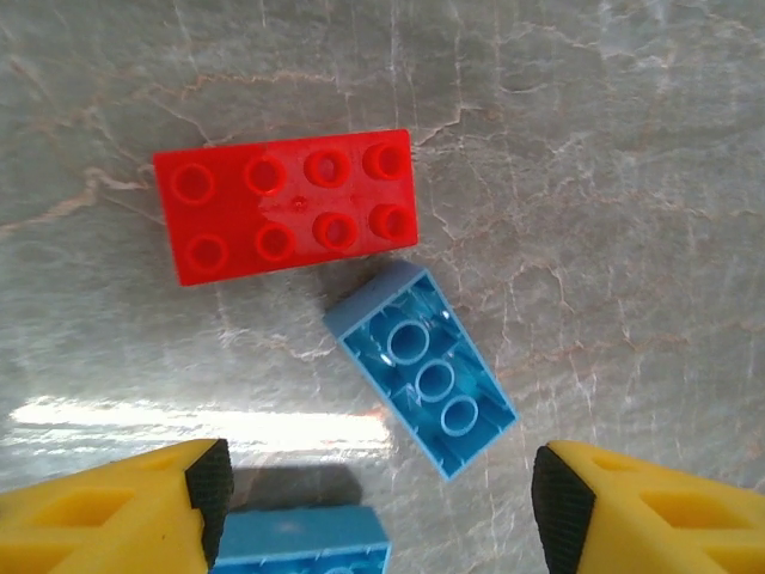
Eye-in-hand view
For a viewer looking at a mirror reflection of this photo, which item sits on the right-hand side, the glossy red lego at (x=254, y=208) or the smooth light blue lego at (x=397, y=325)?
1) the smooth light blue lego
2) the glossy red lego
2
Turning the image 90 degrees clockwise, in which half would the glossy red lego at (x=254, y=208) land, top or bottom?
1) bottom
2) top
2
